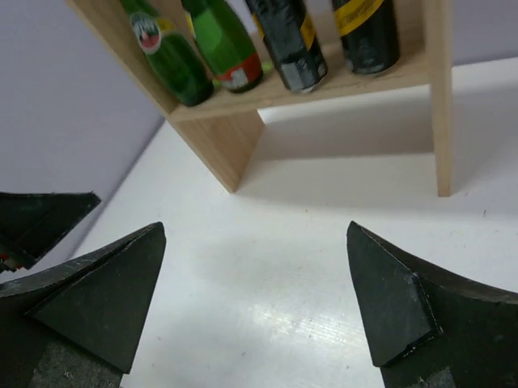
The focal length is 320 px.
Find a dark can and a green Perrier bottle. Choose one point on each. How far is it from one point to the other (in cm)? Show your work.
Dark can: pixel (283, 20), depth ≈ 31.3 cm
Green Perrier bottle: pixel (173, 60), depth ≈ 42.6 cm
Gap in the image plane ≈ 14.2 cm
Depth gap = 42.6 − 31.3 = 11.3 cm
Total distance = √(gap in the image plane² + depth gap²) = √(14.2² + 11.3²) = 18.1 cm
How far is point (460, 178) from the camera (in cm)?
45.9
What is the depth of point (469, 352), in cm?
6.1
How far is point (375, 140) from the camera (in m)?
0.571
